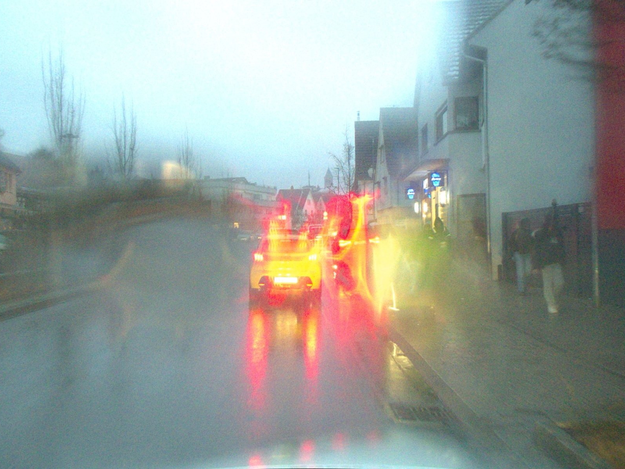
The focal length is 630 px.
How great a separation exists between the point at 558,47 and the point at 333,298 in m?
11.0

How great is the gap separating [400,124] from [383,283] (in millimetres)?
36363

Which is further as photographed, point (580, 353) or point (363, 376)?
point (580, 353)

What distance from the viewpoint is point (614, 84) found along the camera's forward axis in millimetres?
3784

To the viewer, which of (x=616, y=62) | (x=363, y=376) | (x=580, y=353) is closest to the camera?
(x=616, y=62)

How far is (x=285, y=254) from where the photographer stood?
1414 cm

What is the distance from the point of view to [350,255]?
25528 mm

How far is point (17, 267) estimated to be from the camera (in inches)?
537

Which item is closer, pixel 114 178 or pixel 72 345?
pixel 72 345

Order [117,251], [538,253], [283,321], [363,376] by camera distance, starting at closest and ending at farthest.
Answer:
[363,376]
[538,253]
[283,321]
[117,251]

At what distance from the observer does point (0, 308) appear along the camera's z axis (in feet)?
37.0

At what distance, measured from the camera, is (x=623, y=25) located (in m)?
3.36

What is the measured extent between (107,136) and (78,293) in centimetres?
1147

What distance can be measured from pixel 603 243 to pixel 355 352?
603 cm

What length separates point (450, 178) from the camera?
23384mm

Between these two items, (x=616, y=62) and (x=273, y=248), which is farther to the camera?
(x=273, y=248)

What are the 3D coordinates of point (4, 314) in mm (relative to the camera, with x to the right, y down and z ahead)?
(-5331, 1320, 10871)

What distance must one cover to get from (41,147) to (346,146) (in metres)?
16.1

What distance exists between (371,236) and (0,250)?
14439 millimetres

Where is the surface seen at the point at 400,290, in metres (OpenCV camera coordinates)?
(1.49, 0.90, 10.74)

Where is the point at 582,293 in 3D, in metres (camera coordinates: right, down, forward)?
(5.64, 1.17, 13.24)

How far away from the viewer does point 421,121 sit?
101 ft

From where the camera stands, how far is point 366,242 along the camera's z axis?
83.8 ft
